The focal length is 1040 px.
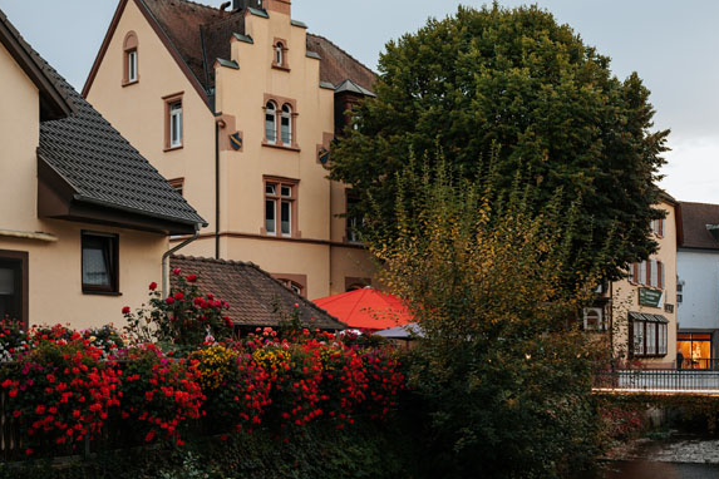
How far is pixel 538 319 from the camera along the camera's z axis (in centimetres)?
1651

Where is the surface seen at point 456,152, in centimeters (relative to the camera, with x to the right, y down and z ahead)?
(296, -267, 3195)

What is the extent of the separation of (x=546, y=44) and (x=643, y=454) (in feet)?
41.6

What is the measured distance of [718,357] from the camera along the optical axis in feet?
230

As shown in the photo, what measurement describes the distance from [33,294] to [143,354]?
8.92 metres

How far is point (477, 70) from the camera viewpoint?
32.3m

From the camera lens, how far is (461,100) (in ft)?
104

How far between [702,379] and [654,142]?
9274 mm

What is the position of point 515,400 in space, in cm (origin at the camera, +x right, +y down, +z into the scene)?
(231, 239, 1534)

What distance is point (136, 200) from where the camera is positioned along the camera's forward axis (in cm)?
2085

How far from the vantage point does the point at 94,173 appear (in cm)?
2060

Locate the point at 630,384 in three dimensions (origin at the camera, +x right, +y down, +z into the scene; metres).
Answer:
(9.72, 5.19, 36.81)

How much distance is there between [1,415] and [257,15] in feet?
87.5

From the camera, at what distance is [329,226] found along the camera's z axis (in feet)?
120

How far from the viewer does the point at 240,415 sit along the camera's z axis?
1234cm

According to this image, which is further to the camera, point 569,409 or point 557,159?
point 557,159

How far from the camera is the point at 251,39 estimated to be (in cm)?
3490

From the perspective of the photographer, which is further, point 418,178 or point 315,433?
point 418,178

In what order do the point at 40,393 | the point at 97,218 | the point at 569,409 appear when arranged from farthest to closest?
the point at 97,218
the point at 569,409
the point at 40,393

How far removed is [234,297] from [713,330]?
183 feet

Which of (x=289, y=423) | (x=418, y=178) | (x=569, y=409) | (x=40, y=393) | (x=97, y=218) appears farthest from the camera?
(x=418, y=178)

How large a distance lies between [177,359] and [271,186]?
23.8 metres

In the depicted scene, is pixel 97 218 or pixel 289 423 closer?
pixel 289 423
